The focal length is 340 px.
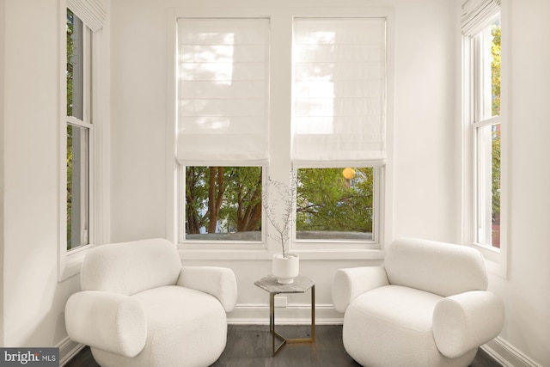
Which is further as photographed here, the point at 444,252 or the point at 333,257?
the point at 333,257

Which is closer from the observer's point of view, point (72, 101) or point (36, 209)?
point (36, 209)

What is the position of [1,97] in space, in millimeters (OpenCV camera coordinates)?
(-1414, -444, 1755)

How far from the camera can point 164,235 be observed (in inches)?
113

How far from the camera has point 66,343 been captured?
7.39 ft

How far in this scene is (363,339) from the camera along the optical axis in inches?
82.9

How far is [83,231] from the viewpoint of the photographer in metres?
2.69

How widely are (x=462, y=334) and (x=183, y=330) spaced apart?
5.02ft

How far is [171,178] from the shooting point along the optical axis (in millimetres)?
2863

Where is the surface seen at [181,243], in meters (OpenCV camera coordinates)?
(-0.82, 0.53, 3.00)

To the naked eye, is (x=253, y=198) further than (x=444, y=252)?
Yes

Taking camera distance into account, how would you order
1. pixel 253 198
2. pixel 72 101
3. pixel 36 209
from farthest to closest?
pixel 253 198 > pixel 72 101 > pixel 36 209

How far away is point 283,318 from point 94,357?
4.62ft

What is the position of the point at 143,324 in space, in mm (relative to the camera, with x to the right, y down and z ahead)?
(-714, 768, 1852)

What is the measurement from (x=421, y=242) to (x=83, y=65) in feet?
9.63

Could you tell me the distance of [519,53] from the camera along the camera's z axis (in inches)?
86.4

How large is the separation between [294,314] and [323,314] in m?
0.25

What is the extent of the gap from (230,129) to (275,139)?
1.27 ft

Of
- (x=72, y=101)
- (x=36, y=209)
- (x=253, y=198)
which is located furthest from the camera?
(x=253, y=198)

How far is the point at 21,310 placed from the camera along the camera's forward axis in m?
1.89

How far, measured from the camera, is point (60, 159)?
2.20 meters

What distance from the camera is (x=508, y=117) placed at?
2.28 m

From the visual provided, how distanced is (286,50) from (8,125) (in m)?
2.02
